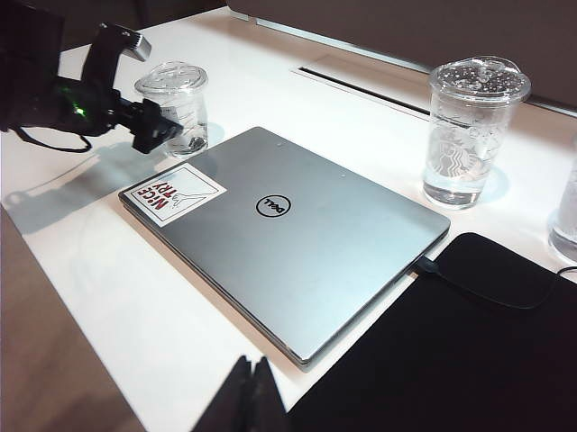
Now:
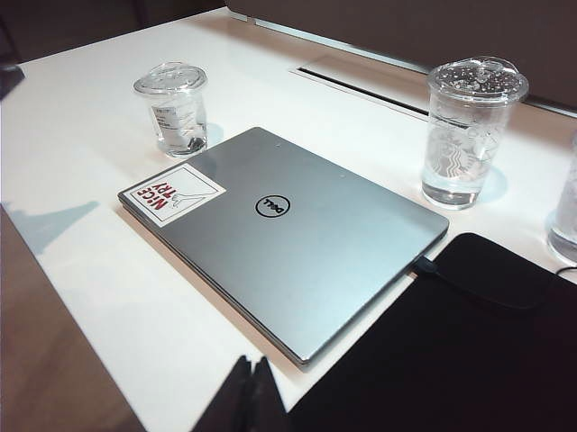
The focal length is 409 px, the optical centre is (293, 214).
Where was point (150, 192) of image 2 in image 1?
[150, 191]
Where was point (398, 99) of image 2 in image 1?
[399, 99]
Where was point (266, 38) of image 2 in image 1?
[267, 37]
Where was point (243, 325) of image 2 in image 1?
[244, 325]
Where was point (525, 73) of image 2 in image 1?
[527, 73]
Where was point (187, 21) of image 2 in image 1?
[187, 20]
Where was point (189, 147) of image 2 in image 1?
[190, 146]
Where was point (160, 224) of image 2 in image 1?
[161, 224]
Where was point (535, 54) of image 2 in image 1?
[536, 54]
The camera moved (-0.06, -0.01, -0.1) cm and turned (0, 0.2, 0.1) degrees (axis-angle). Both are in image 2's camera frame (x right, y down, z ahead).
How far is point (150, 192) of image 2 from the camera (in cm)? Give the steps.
Match in image 1: (150, 191)
Lens distortion: small
Corrected for the turn = (150, 191) rotated by (0, -0.2, -0.1) degrees = (148, 191)
Shift in x = 148 - 150 = -2 px, too small to triangulate
Depth by eye ~ 50.4 cm
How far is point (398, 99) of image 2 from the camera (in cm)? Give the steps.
Match in image 1: (399, 99)
Lens distortion: small
Corrected for the turn = (399, 99) rotated by (0, -0.2, -0.1) degrees = (397, 99)
Shift in x = 397 - 398 = -1 px, too small to triangulate
Depth by eye ~ 71.3 cm
